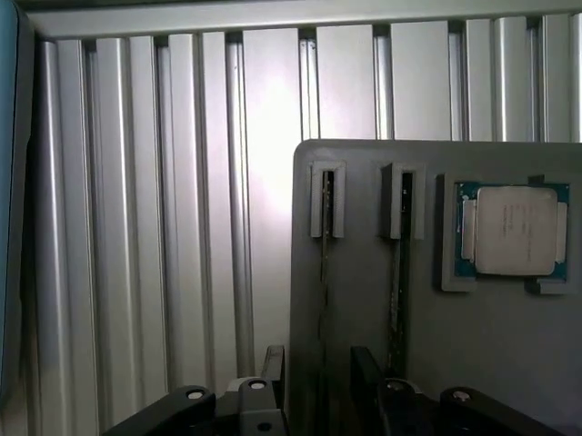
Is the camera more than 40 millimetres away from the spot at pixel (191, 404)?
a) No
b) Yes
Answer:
b
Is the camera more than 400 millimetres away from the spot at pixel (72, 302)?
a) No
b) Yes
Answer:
a
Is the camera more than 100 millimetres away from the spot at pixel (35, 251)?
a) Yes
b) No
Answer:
a
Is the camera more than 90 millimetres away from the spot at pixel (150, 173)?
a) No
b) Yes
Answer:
b
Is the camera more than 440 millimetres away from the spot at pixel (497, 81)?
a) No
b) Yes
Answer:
a
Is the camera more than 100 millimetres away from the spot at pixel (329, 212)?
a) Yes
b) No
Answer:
a
